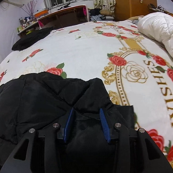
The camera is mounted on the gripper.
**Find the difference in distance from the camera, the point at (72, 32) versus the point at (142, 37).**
16.3 centimetres

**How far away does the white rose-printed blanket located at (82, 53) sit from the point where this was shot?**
32.5 centimetres

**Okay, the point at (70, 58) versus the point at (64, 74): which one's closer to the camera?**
the point at (64, 74)

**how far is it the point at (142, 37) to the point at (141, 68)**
41.5 centimetres

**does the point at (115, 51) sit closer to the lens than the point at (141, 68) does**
no

